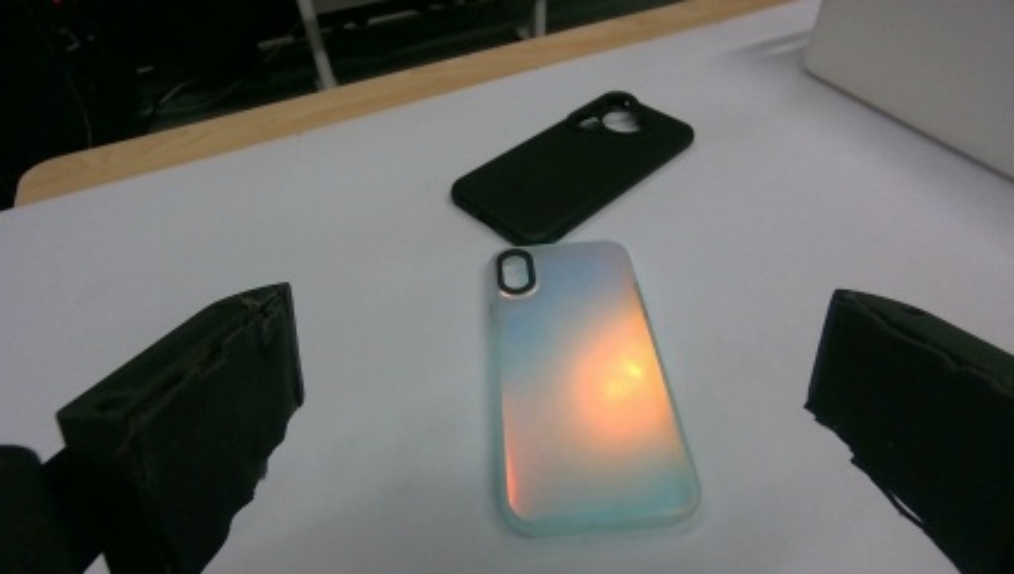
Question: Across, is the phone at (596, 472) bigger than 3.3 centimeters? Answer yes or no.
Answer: yes

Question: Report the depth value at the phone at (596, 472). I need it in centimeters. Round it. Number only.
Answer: 20

